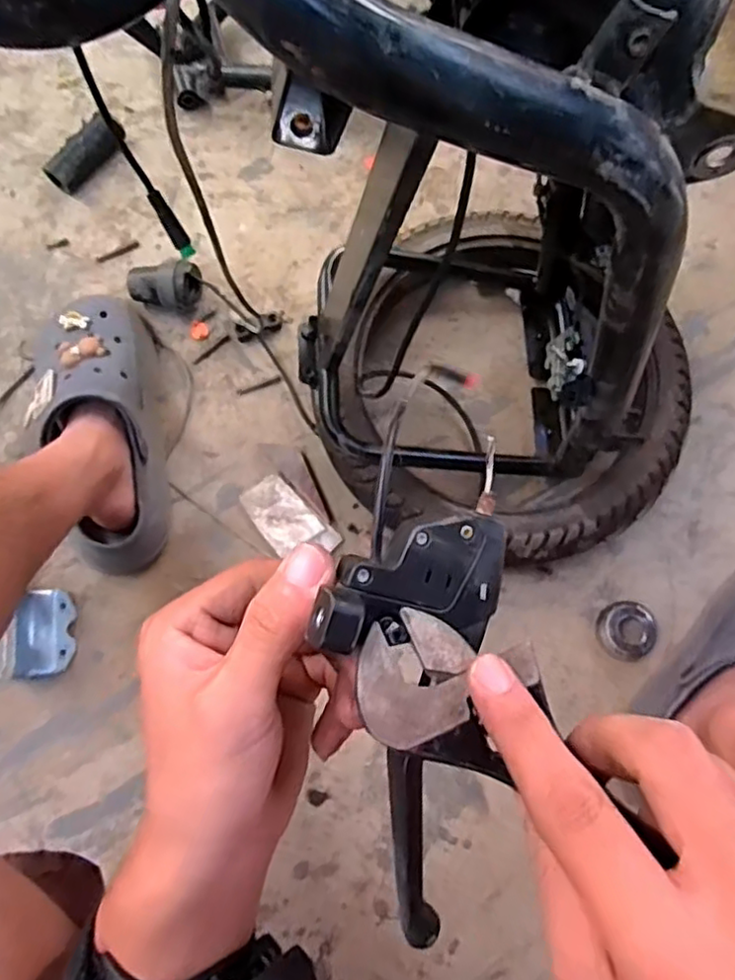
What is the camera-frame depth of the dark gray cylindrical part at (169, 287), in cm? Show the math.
Edges: (126, 287), (202, 287)
Actual span parallel to the image plane: about 7.9 cm
Apparent span = 202 - 126 = 76 px
Focal length: about 660 px
Depth = focal length * actual span / apparent span = 660 * 7.9 / 76 = 68.6 cm
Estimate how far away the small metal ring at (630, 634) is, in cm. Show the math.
Edges: (595, 631), (658, 631)
Actual span parallel to the image plane: about 6.0 cm
Apparent span = 658 - 595 = 63 px
Depth = focal length * actual span / apparent span = 660 * 6.0 / 63 = 62.9 cm
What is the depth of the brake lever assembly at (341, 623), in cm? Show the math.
Edges: (407, 528), (416, 948)
Actual span parallel to the image plane: about 13.8 cm
Apparent span = sqrt((416 - 407)^2 + (948 - 528)^2) = 420 px
Depth = focal length * actual span / apparent span = 660 * 13.8 / 420 = 21.7 cm
